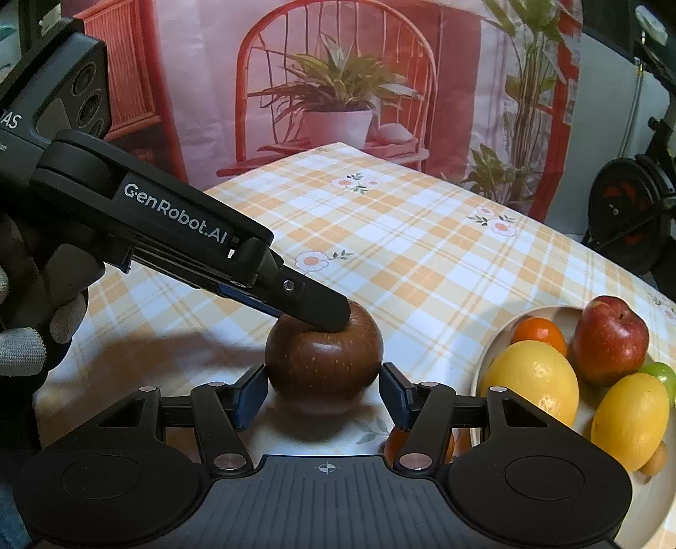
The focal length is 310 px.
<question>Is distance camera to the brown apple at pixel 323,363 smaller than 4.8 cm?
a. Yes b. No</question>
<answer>b. No</answer>
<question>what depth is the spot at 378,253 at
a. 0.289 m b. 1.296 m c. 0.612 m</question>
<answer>a. 0.289 m</answer>
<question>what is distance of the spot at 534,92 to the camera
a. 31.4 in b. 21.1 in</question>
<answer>b. 21.1 in</answer>
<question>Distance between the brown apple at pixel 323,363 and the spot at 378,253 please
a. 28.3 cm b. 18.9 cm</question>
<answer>b. 18.9 cm</answer>
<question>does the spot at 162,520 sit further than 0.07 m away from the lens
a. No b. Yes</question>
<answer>a. No</answer>
